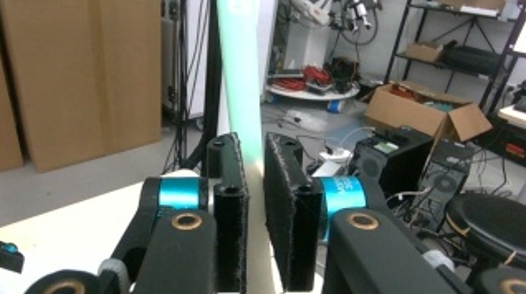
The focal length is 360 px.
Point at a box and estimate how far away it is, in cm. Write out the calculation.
Position in the image: (81, 27)
Edges: (14, 76), (159, 76)
Size in the image = 159 - 14 = 145 px
Actual size ≈ 76.4 cm
Depth = focal length · actual size / size in the image = 360 · 76.4 / 145 = 189.7 cm
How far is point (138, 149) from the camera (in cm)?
219.2
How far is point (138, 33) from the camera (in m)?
1.936
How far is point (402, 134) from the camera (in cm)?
169.9
